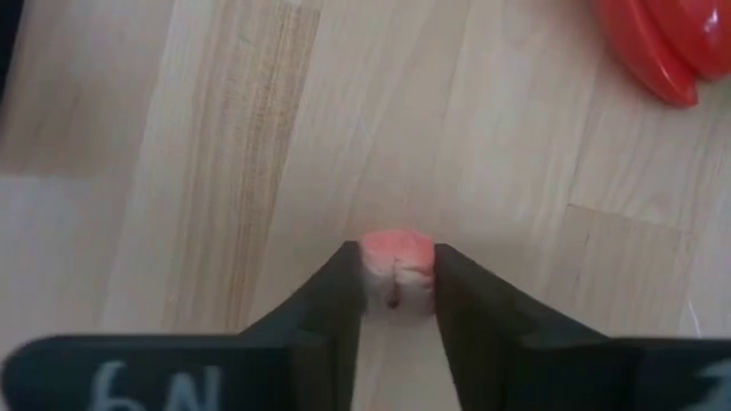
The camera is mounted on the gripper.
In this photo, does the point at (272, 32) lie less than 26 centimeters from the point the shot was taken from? Yes
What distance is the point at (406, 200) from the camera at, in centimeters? 12 centimeters
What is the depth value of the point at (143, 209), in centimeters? 12 centimeters
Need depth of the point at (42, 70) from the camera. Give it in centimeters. 12 centimeters
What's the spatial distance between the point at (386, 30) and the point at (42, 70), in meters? 0.11 meters
